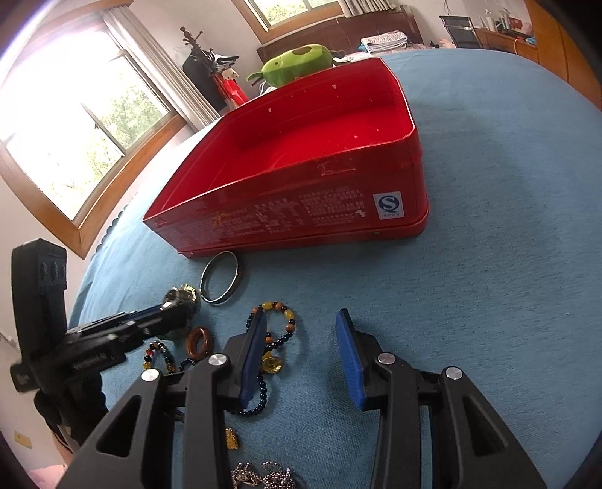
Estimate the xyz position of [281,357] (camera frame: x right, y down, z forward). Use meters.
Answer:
(-0.012, 0.062, 0.132)

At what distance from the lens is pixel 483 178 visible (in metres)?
0.13

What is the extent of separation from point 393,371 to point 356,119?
0.28 m

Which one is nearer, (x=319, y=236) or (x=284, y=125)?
(x=319, y=236)

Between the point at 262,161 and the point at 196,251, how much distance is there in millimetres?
148

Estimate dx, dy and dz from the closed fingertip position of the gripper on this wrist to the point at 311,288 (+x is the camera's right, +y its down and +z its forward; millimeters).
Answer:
(6, -16, 20)

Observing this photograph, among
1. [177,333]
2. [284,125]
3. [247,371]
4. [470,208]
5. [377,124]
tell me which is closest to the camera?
[247,371]

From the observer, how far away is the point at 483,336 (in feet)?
0.28

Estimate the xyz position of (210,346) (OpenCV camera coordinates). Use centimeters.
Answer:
(-6.8, 6.8, 15.6)

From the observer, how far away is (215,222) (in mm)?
165

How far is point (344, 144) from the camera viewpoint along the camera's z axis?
0.23 m

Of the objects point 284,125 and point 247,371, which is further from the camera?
point 284,125

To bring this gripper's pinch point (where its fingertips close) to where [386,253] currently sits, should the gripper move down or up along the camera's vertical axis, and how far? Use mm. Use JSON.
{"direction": "up", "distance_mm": 38}

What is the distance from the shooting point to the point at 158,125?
1502mm

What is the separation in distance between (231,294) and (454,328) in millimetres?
158

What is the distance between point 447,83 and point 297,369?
406 millimetres

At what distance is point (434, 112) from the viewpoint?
0.19 meters

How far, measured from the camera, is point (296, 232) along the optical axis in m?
0.16

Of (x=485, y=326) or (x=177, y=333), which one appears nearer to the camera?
(x=485, y=326)

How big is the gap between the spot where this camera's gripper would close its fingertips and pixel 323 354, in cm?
2.4

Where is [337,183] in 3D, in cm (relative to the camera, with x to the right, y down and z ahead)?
(1.9, -3.7, 11.3)

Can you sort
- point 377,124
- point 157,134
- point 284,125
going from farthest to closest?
point 157,134
point 284,125
point 377,124

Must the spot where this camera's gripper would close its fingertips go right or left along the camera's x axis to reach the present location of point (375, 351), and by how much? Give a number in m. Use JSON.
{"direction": "right", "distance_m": 0.029}

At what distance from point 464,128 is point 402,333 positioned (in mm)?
208

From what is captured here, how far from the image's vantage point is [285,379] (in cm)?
12.3

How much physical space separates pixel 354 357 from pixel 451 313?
6.4 cm

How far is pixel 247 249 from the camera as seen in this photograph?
0.629 ft
